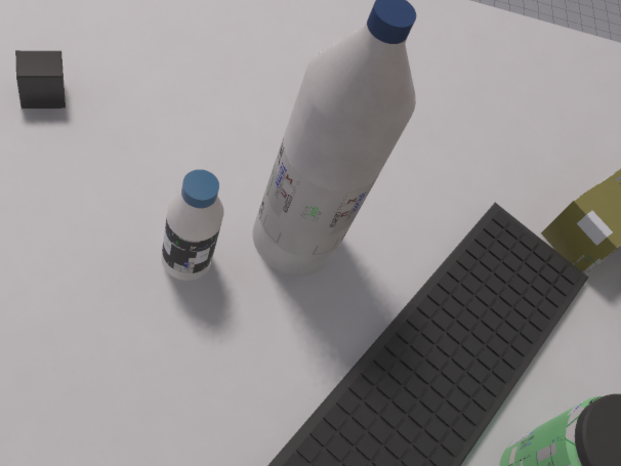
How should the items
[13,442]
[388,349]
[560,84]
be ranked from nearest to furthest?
[13,442] < [388,349] < [560,84]

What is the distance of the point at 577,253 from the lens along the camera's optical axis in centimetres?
79.9

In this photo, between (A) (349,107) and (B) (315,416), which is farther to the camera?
(B) (315,416)

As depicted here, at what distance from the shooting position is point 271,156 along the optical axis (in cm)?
79.5

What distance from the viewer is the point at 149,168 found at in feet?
2.462

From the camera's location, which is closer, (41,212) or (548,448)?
(548,448)

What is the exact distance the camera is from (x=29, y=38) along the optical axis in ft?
2.614

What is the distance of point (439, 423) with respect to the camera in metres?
0.668

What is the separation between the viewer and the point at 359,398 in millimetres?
665

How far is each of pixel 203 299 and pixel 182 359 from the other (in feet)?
0.206

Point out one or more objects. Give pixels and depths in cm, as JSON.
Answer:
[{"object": "block", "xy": [40, 79], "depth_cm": 71.8}, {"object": "bottle", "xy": [337, 140], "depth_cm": 54.5}, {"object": "box", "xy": [601, 218], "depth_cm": 76.7}, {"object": "keyboard", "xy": [440, 363], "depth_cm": 69.9}]

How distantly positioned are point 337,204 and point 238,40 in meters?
0.341

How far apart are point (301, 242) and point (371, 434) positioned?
0.600 ft

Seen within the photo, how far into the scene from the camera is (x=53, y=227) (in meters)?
0.693

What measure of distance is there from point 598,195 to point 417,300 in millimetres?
235

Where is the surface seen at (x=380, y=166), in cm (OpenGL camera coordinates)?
(5.7, 5.4, -59.2)

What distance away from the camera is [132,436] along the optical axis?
2.020 ft

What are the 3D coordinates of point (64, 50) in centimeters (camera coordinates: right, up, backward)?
(-26.8, 19.9, -80.0)
